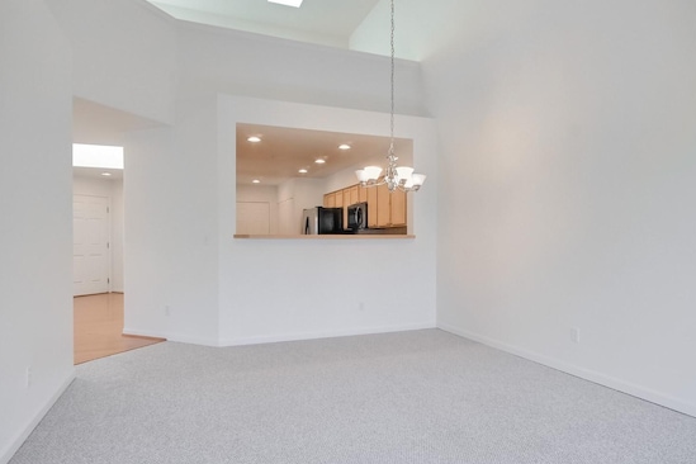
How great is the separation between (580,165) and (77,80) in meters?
4.42

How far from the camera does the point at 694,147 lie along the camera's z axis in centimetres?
266

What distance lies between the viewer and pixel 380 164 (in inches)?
267

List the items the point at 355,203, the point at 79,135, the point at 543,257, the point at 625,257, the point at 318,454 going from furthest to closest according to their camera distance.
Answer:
1. the point at 355,203
2. the point at 79,135
3. the point at 543,257
4. the point at 625,257
5. the point at 318,454

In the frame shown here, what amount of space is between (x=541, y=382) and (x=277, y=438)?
7.00ft

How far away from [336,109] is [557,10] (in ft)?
7.85

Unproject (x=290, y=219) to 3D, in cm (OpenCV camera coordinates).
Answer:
(-128, -27, 968)

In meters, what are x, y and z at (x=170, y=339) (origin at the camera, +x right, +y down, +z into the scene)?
(-2.00, 1.21, 4.83)

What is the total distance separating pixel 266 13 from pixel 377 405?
723 centimetres

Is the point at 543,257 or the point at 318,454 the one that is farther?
the point at 543,257

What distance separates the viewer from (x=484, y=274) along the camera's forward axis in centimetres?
455

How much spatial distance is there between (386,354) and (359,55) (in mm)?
3862

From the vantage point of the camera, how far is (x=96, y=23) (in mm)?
4147

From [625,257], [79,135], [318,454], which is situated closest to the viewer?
[318,454]

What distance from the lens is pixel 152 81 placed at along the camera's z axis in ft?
15.3

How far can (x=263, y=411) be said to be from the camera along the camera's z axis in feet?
9.11

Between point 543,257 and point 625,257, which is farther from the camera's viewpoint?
point 543,257

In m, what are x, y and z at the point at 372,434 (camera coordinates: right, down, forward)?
(0.14, 1.16, 2.42)

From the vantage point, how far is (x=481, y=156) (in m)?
4.64

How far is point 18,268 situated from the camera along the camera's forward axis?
236 cm

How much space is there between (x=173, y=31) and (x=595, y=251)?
4.91m

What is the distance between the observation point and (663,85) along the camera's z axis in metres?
2.83

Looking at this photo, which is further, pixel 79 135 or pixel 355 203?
pixel 355 203
